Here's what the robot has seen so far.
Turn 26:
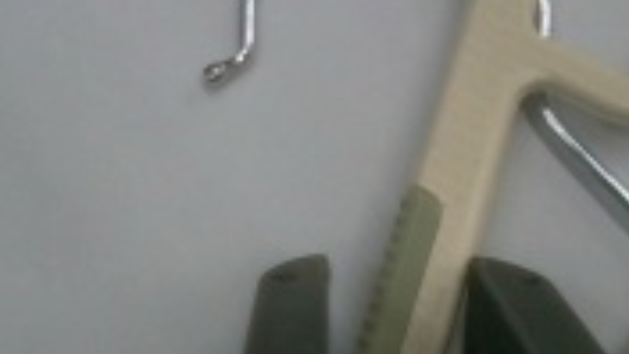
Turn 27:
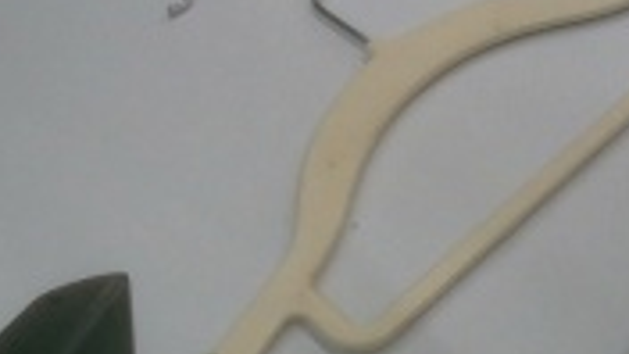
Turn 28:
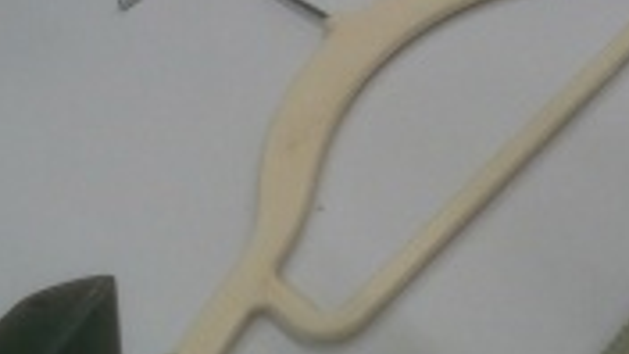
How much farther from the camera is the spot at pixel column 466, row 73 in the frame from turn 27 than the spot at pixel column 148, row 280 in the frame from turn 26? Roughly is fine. 5 inches
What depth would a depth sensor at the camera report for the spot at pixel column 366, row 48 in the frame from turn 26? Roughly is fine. around 5 inches
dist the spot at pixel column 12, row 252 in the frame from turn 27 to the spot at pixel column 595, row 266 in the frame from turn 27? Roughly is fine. around 6 inches
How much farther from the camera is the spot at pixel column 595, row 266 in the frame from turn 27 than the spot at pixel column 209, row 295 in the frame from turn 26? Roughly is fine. 3 inches
